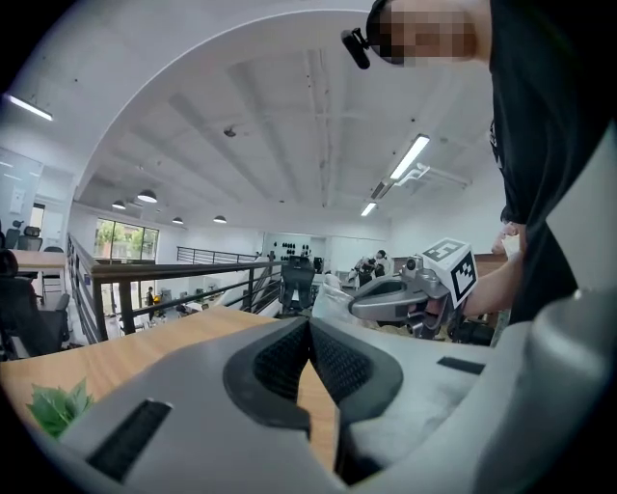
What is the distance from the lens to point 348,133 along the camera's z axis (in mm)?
2371

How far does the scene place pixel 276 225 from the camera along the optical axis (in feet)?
18.827

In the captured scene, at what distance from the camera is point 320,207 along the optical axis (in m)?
5.854

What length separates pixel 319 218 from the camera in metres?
5.789

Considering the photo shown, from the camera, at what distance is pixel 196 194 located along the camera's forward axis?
16.747 feet

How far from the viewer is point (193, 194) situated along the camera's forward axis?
5070 mm

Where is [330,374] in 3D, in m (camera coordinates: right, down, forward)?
(0.014, 0.081, 0.074)

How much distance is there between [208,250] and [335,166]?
19.052ft

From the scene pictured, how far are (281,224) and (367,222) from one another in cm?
348.9

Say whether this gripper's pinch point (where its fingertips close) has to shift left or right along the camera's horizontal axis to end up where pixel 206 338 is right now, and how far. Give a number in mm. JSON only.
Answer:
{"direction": "left", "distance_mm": 459}

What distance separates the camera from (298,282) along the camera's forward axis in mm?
2271

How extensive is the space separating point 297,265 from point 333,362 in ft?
7.204

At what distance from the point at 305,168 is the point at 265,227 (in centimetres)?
293.0

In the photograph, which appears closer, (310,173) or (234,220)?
(310,173)

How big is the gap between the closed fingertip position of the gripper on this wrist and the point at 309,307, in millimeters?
2433

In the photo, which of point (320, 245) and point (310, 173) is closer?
point (310, 173)

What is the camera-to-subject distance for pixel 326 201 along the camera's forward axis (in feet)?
17.679

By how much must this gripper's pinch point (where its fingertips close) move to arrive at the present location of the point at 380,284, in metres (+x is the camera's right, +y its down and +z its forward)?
(0.108, 0.007, 0.107)

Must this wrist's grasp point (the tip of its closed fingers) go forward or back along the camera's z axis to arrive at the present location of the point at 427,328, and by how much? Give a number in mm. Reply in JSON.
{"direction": "forward", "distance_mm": 58}

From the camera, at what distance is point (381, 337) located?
0.066m

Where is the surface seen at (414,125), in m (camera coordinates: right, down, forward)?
(1.821, -2.082, 1.749)

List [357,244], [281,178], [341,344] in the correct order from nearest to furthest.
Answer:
[341,344]
[281,178]
[357,244]

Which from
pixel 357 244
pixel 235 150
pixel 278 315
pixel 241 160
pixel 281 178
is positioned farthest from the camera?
pixel 357 244

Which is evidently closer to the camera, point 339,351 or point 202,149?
point 339,351

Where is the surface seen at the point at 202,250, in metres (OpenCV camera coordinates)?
(-4.569, 0.172, 5.523)

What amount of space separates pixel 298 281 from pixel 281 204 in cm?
438.0

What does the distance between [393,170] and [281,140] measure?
2415 mm
